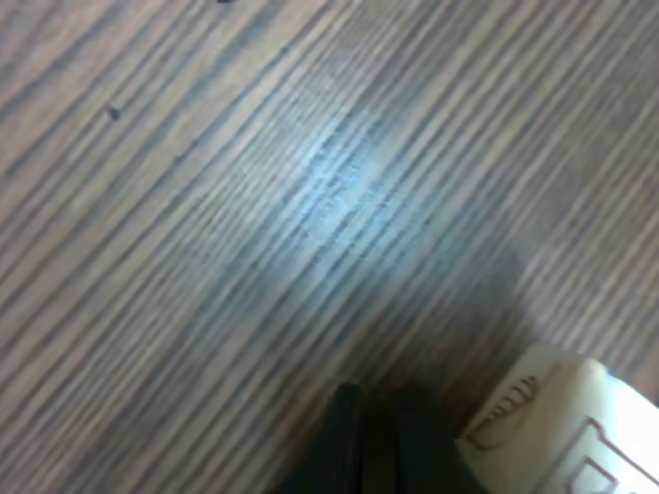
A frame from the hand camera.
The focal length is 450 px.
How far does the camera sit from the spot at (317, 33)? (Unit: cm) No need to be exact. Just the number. 11
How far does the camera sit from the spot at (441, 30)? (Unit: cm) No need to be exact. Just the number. 11
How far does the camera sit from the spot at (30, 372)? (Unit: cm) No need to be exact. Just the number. 11
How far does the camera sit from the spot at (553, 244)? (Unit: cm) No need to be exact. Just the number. 10
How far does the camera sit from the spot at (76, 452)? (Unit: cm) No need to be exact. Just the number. 10
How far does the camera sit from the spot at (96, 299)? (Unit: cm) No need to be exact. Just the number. 11
